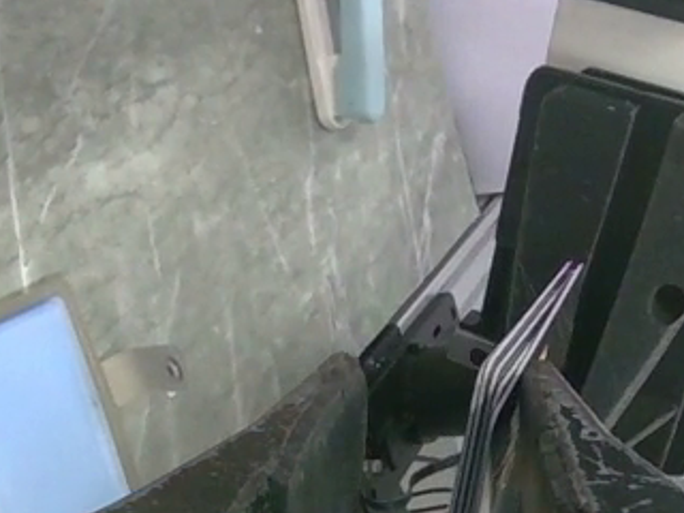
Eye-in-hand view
| which farther the surface at (674, 37) or the surface at (67, 43) | The surface at (67, 43) |
| straight-line distance the surface at (289, 165) to the surface at (300, 148) | 17mm |
| estimated 3D distance, the surface at (674, 37) to the surface at (535, 41) | 600mm |
| the surface at (154, 289) distance from lens | 447mm |
| Distance (the surface at (67, 43), the surface at (110, 441)) | 171mm |
